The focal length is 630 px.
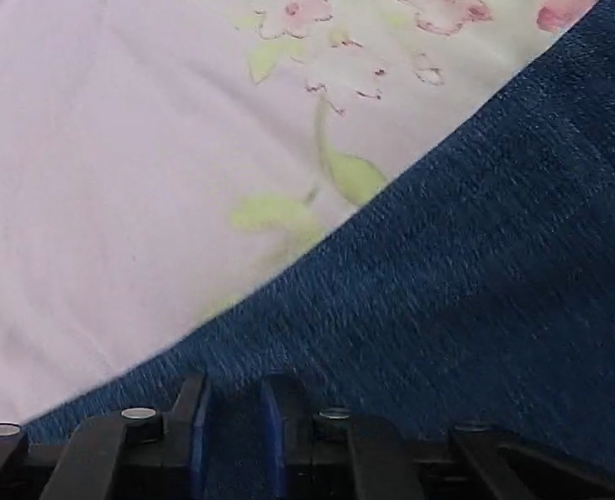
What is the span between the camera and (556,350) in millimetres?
128

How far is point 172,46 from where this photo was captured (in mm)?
194

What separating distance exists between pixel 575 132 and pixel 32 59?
185mm

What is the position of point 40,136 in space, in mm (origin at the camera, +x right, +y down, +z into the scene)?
(-88, -38, 192)

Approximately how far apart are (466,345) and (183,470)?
68 millimetres

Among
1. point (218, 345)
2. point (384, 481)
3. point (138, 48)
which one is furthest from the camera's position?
point (138, 48)

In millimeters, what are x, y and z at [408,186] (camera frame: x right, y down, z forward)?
(25, -16, 156)

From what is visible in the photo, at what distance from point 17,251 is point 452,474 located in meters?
0.14

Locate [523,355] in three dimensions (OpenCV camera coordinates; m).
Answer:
(0.047, 0.023, 0.130)

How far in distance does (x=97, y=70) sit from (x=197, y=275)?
8.8 cm

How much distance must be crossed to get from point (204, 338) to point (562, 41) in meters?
0.12

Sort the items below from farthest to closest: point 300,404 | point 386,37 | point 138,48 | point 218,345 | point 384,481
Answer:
point 138,48
point 386,37
point 218,345
point 300,404
point 384,481

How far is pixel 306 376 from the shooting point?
0.476 ft

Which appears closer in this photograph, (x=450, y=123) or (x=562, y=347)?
(x=562, y=347)

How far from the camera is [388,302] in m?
0.15

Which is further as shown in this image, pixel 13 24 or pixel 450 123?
pixel 13 24

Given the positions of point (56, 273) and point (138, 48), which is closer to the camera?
point (56, 273)

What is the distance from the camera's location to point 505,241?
0.14 meters

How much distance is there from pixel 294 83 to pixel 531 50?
0.07m

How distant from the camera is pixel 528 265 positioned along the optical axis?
0.448ft

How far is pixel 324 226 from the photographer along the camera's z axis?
0.16 meters

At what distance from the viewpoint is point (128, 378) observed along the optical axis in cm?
15.1

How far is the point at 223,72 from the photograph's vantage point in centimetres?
18.4
